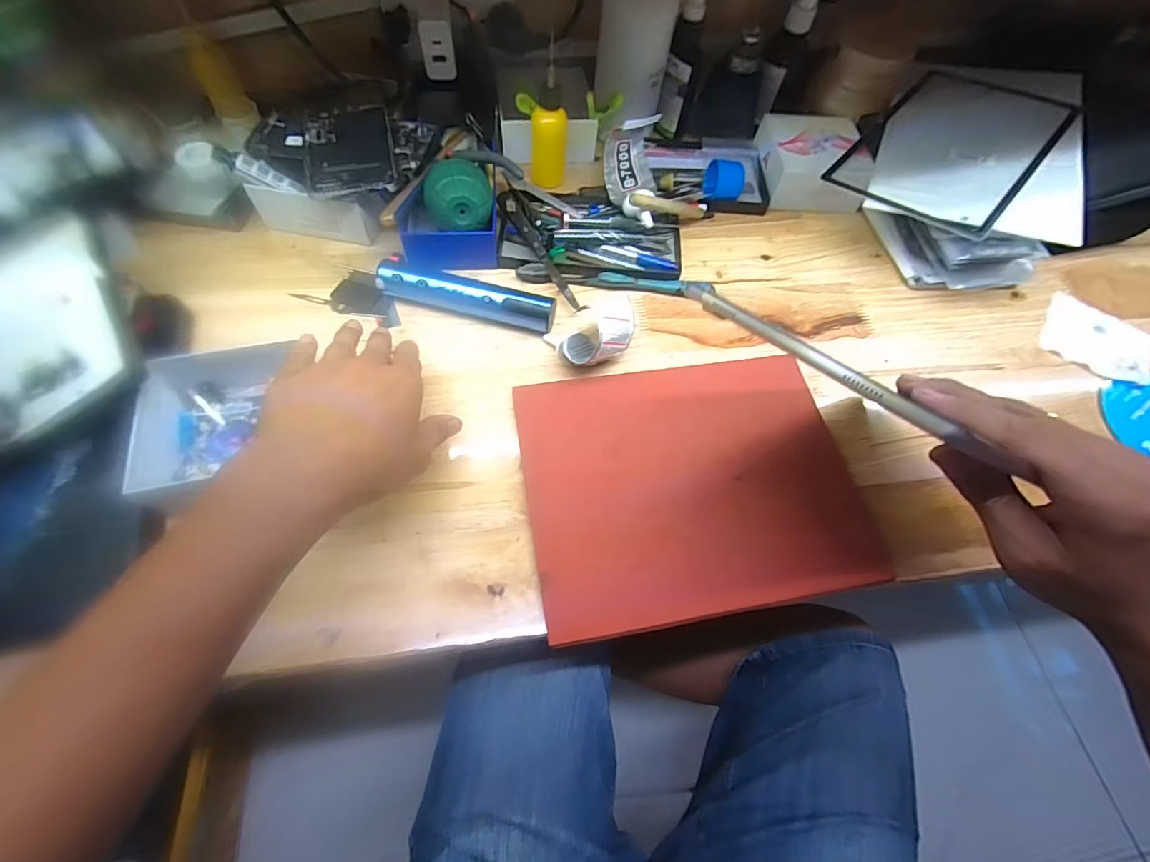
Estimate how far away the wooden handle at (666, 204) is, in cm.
46.2
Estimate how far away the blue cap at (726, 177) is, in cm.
49.0
